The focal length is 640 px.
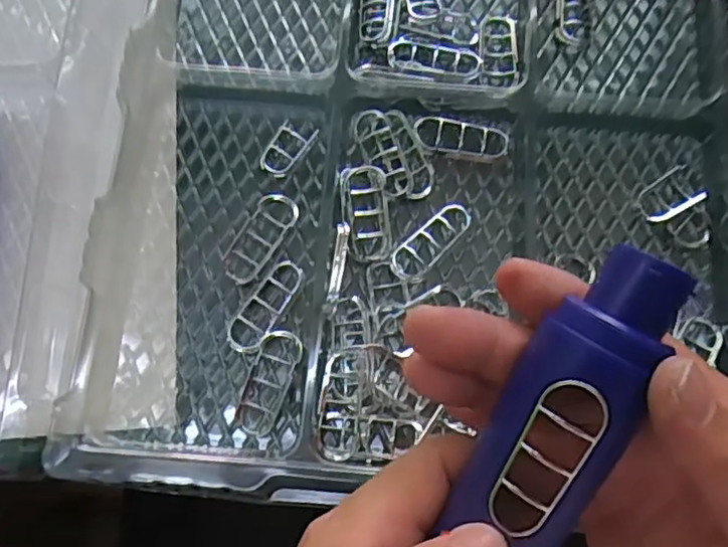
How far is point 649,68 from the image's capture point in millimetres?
372

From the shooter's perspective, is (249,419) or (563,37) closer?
(249,419)

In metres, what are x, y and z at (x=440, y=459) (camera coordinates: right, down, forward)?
(0.025, 0.061, 0.210)

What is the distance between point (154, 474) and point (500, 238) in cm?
20.8

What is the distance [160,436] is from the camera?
1.033 feet

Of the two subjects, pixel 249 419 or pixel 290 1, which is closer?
pixel 249 419

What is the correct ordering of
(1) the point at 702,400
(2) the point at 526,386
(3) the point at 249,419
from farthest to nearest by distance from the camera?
1. (3) the point at 249,419
2. (2) the point at 526,386
3. (1) the point at 702,400

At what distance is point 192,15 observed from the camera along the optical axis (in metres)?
0.383

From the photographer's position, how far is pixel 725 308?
327 mm

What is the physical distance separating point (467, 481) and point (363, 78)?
233mm

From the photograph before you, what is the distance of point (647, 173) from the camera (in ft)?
1.165

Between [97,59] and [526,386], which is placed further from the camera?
[97,59]

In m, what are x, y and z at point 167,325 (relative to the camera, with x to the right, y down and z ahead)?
(-0.103, 0.027, 0.334)

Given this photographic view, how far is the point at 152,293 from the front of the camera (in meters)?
0.336

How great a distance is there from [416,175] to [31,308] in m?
0.217

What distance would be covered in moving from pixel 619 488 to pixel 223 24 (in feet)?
1.065

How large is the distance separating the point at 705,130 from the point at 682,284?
8.26 inches

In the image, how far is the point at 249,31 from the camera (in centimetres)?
38.1

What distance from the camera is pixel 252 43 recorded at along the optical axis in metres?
0.379

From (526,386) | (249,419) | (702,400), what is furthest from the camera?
(249,419)

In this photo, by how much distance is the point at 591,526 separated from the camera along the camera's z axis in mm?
234

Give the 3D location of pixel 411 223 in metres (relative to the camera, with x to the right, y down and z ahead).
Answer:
(0.026, -0.027, 0.351)

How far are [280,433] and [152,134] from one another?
0.180 meters
